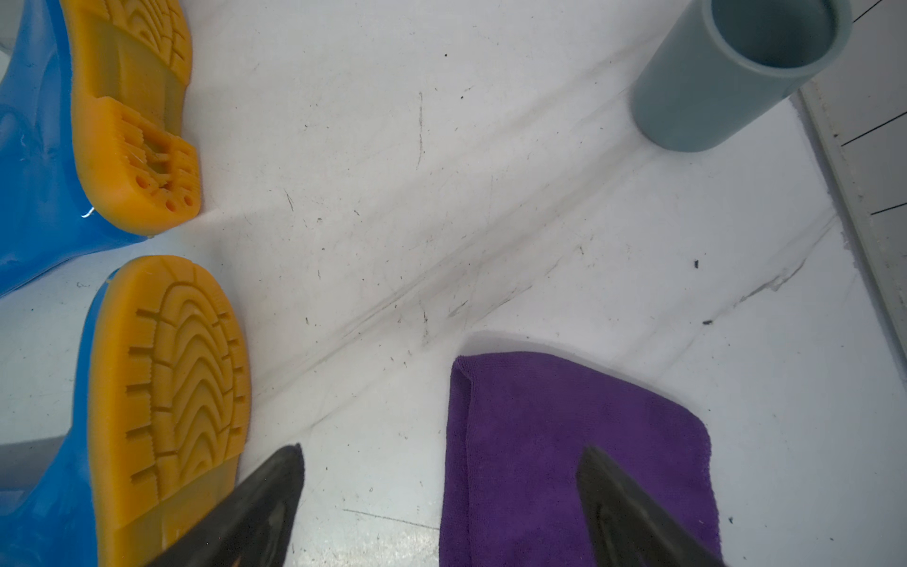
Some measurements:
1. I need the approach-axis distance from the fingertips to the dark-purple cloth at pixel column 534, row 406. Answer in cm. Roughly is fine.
8 centimetres.
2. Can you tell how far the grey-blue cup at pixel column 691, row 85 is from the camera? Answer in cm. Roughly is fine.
19 centimetres.
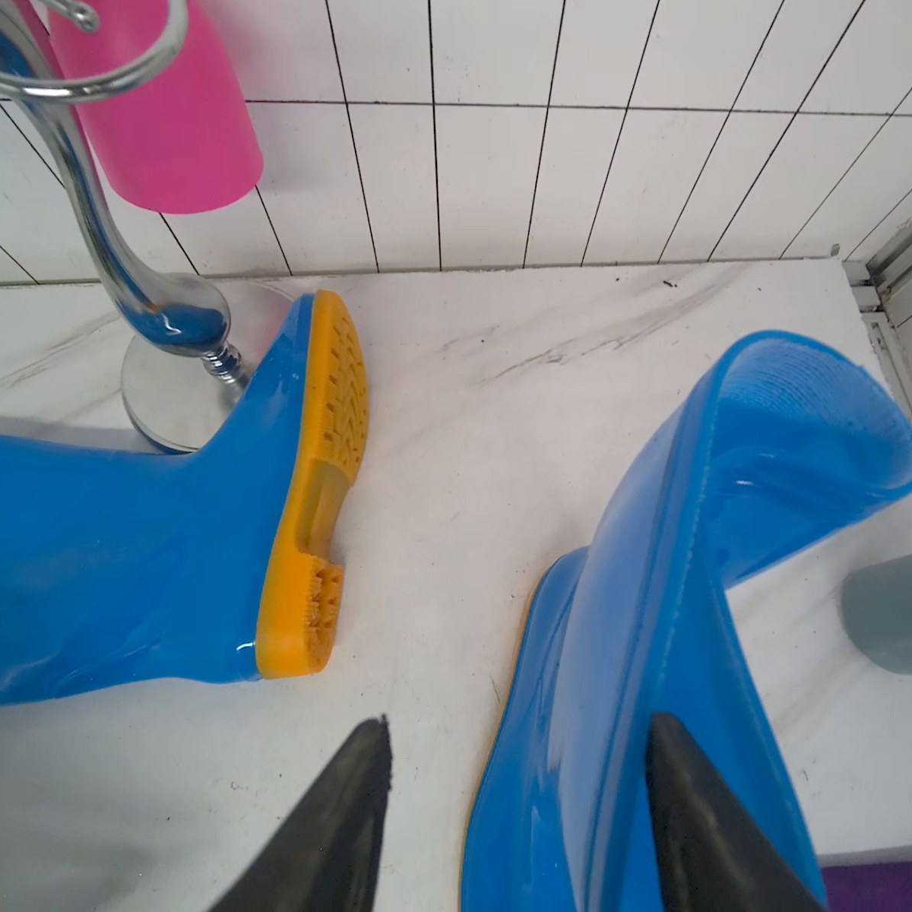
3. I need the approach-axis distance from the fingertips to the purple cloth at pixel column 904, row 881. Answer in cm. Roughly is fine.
11 centimetres.
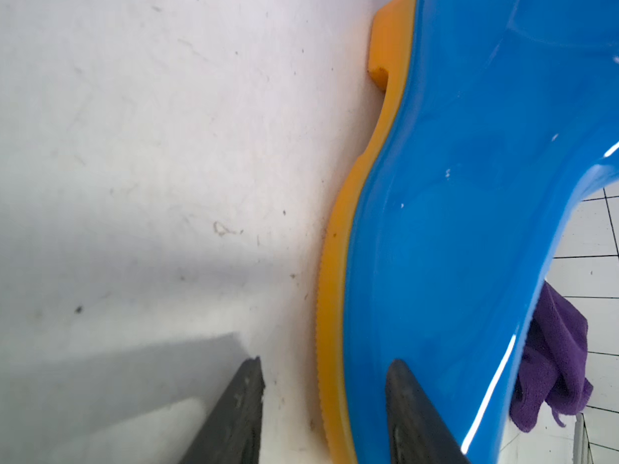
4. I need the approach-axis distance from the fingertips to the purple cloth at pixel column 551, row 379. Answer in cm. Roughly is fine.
11 centimetres.
